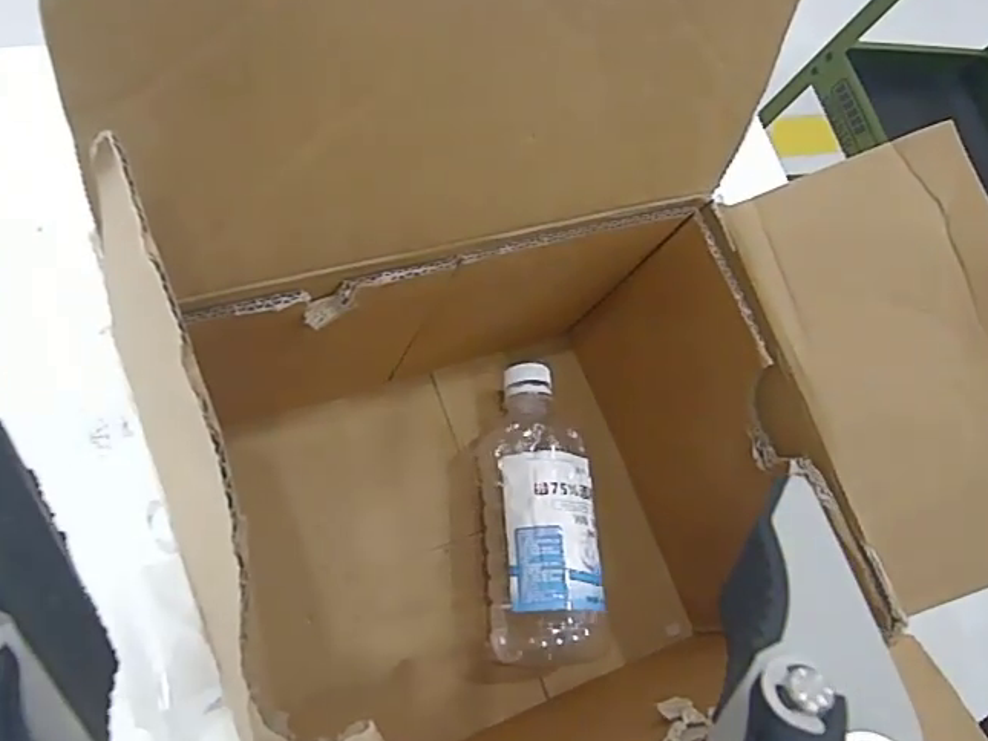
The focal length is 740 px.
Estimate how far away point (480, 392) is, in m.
0.495
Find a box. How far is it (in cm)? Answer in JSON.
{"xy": [359, 189], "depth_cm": 28.4}
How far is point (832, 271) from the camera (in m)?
0.372
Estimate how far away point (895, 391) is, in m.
0.360
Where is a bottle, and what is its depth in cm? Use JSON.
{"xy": [543, 554], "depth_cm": 38.3}
